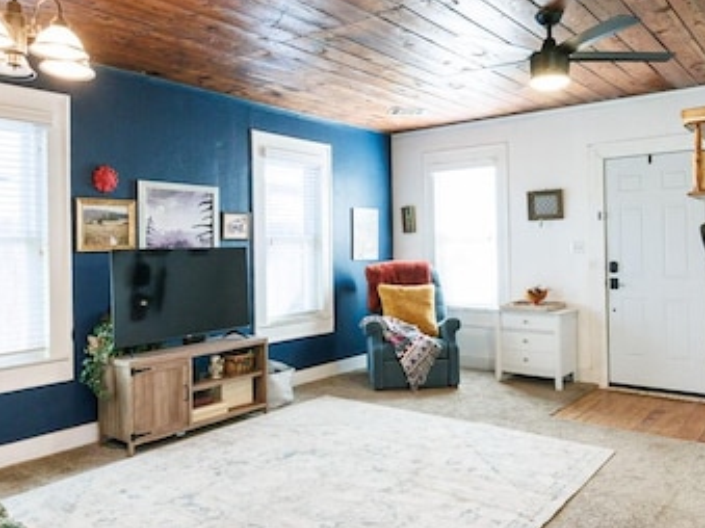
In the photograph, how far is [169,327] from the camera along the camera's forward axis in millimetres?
4361

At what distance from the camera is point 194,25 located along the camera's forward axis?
3.39m

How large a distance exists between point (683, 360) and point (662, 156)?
5.51 ft

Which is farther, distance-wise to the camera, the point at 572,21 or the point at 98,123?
the point at 98,123

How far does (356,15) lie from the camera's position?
3.19 metres

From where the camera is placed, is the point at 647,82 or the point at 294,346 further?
the point at 294,346

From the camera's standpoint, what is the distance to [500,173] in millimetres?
6020

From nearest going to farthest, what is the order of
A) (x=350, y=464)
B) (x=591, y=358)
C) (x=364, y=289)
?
(x=350, y=464)
(x=591, y=358)
(x=364, y=289)

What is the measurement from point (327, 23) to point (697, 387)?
4.04 meters

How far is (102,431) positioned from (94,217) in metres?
1.41

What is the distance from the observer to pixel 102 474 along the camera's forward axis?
361 centimetres

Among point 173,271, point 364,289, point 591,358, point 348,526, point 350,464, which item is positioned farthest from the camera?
point 364,289

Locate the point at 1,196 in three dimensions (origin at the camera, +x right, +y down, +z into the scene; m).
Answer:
(-2.09, -0.41, 3.84)

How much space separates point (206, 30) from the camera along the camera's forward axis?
3.46 meters

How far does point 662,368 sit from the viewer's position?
16.8 ft

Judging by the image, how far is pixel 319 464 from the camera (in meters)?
3.66

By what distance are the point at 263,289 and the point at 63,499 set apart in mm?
2462

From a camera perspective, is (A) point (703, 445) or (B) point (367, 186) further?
(B) point (367, 186)

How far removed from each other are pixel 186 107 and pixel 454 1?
2505 mm

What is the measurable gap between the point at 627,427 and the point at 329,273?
2.94m

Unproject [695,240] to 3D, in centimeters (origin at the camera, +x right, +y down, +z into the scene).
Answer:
(276, -20, 490)

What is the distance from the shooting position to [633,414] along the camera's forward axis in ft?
14.9

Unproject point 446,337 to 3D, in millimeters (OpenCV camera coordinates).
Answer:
(834, 646, 5515)
